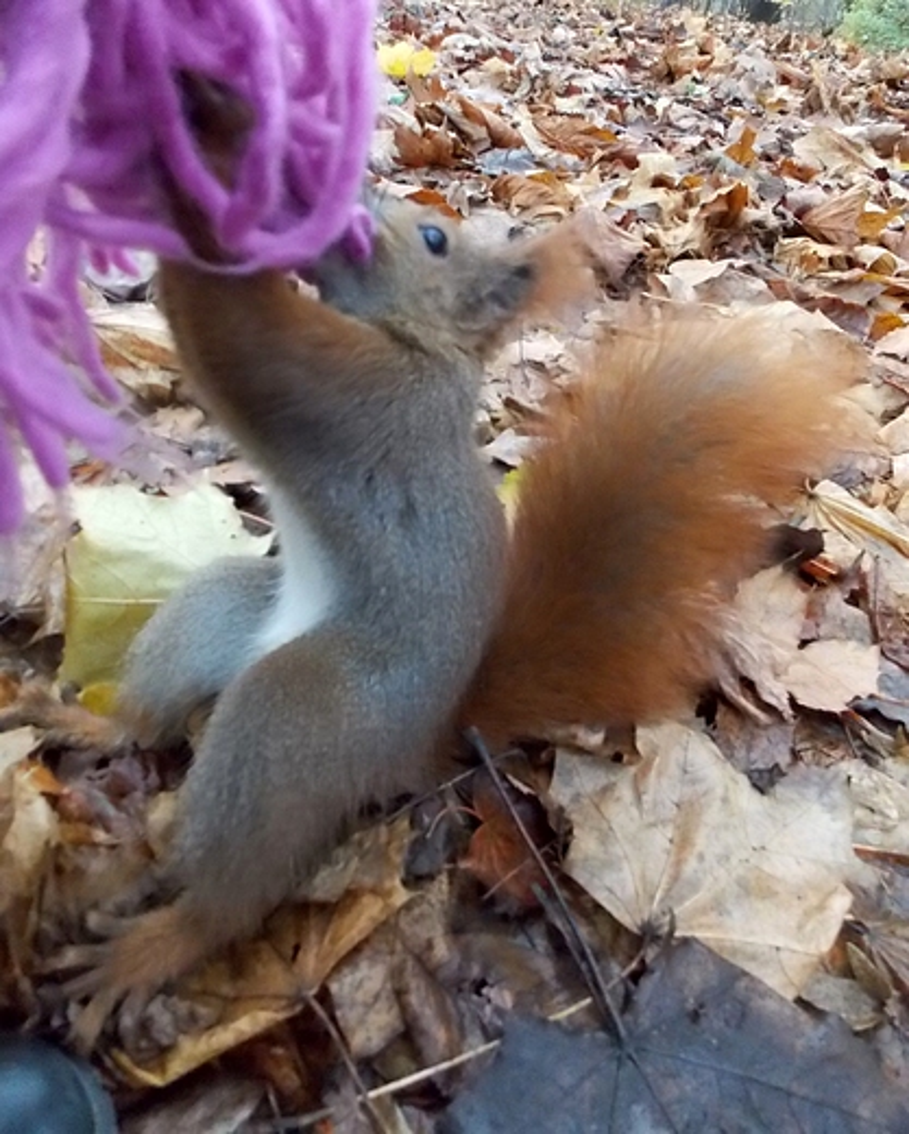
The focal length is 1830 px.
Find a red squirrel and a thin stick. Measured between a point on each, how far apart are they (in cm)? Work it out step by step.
Red squirrel: pixel (437, 546), depth ≈ 55.1 cm
Thin stick: pixel (559, 897), depth ≈ 53.7 cm
Offset in the image plane ≈ 10.9 cm
Depth offset = 55.1 − 53.7 = 1.4 cm
Total distance = √(offset in the image plane² + depth offset²) = √(10.9² + 1.4²) = 11.0 cm
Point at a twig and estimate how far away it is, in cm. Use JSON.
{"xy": [404, 1080], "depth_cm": 49.4}
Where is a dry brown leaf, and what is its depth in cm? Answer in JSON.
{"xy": [286, 958], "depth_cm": 52.4}
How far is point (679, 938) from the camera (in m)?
0.524
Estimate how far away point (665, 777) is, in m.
0.569
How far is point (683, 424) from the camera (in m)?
0.578
